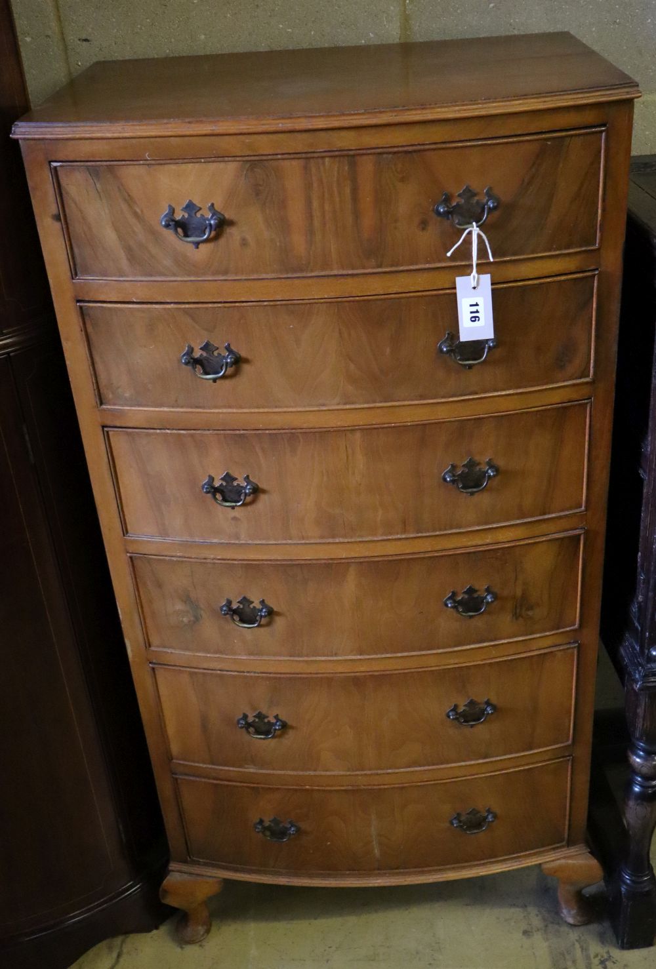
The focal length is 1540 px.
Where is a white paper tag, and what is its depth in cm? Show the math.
Location: (475, 308)
Edges: (470, 276), (477, 339)
Size in pixels = sqrt((477 - 470)**2 + (339 - 276)**2) = 63 px
Real size ~ 7.1 cm
Depth = focal length * real size / size in pixels = 1540 * 7.1 / 63 = 173.6 cm
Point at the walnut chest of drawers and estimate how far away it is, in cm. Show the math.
Location: (347, 441)
Edges: (320, 54), (381, 882)
Size in pixels = sqrt((381 - 320)**2 + (882 - 54)**2) = 830 px
Real size ~ 99.2 cm
Depth = focal length * real size / size in pixels = 1540 * 99.2 / 830 = 184.1 cm
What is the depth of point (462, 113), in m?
1.64
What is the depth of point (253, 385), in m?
1.79
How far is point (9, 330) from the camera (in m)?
1.85
